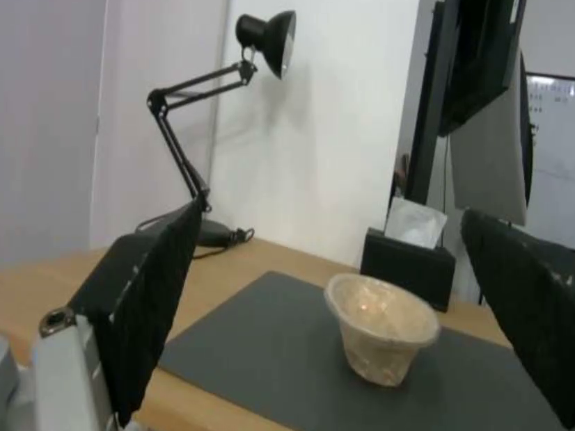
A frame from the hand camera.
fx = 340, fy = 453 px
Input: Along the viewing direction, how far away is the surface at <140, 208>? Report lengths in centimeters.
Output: 107 cm
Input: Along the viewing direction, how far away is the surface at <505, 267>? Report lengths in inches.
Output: 4 in
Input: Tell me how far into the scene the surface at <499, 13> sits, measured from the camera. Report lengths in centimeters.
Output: 77 cm
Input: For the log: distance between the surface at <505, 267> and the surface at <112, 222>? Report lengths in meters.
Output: 1.17 m
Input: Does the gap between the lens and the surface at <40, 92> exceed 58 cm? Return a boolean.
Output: true
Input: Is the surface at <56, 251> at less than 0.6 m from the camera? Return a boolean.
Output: false
